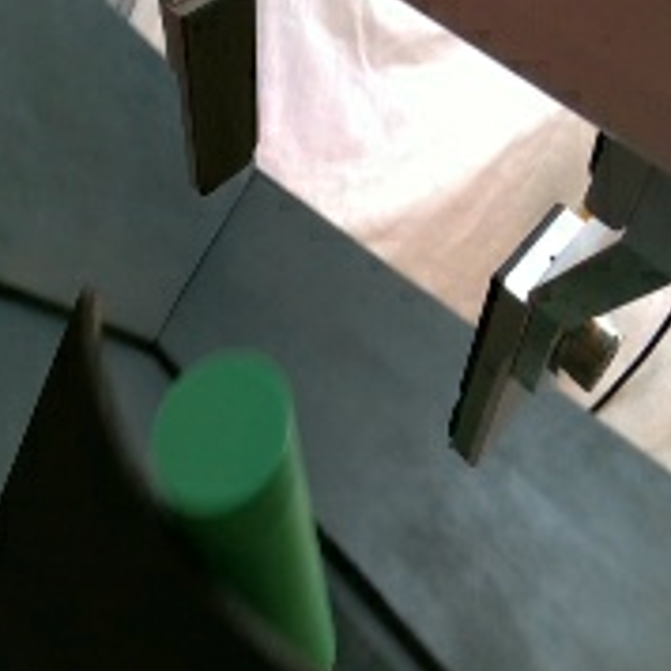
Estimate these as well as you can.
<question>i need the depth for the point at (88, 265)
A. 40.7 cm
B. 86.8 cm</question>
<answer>A.</answer>
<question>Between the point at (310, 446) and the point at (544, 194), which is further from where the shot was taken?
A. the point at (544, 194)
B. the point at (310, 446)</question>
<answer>A.</answer>
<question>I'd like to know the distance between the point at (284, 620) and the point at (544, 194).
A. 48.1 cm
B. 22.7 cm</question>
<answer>A.</answer>
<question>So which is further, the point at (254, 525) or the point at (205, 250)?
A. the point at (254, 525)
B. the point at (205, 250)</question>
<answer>B.</answer>
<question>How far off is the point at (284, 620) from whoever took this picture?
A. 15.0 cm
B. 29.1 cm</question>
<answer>A.</answer>
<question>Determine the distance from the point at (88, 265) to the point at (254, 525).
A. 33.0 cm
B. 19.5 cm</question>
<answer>A.</answer>
